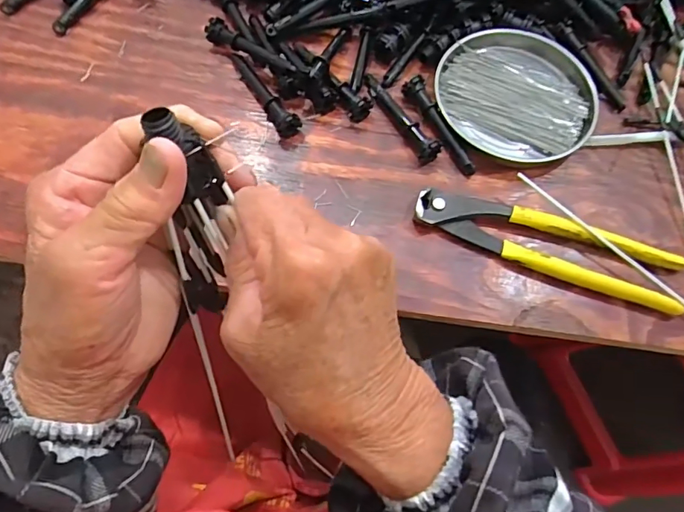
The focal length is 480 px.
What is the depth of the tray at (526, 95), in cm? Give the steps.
Edges: (435, 95), (598, 96)
Actual size ≈ 14.0 cm
Apparent size = √((598 − 435)² + (96 − 95)²) = 163 px
Depth = focal length × actual size ÷ apparent size = 480 × 14.0 ÷ 163 = 41.2 cm
